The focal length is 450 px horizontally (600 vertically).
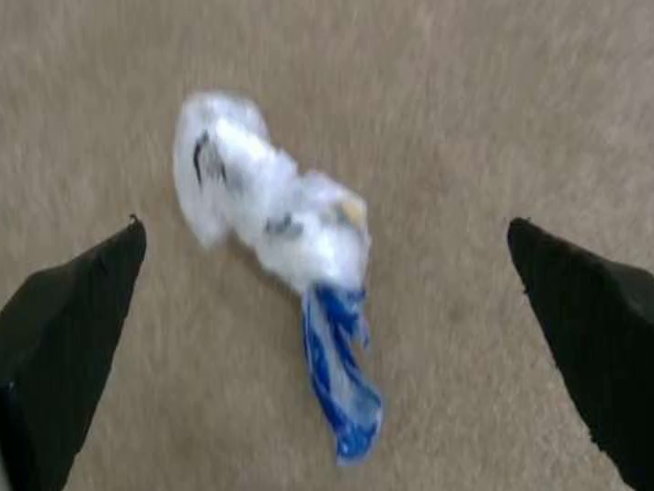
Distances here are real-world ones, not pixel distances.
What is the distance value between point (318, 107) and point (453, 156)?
0.339ft

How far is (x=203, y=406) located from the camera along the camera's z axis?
305 mm

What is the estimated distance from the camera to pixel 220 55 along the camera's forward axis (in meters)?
0.35

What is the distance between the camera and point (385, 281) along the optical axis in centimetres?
32.0

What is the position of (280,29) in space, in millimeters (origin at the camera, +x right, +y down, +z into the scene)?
(-38, -129, 351)

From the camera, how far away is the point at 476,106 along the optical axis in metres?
0.34

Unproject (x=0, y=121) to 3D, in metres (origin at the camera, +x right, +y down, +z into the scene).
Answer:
(-0.263, -0.075, 0.337)

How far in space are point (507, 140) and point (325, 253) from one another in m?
0.17

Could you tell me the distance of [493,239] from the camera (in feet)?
1.06

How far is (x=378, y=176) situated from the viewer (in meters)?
0.33

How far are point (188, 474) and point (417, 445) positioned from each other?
15.5 centimetres

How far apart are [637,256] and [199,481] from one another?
322 mm

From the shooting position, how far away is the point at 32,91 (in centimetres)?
34.2

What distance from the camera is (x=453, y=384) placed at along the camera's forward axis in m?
0.31

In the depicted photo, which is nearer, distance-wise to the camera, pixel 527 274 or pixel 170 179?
pixel 527 274

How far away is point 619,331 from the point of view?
91 millimetres

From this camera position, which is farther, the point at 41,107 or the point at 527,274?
the point at 41,107

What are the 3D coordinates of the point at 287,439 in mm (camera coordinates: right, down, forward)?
(-28, 99, 302)

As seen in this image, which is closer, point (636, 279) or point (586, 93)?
point (636, 279)

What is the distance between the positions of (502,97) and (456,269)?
10.5 cm

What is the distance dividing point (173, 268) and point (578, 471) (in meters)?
0.29
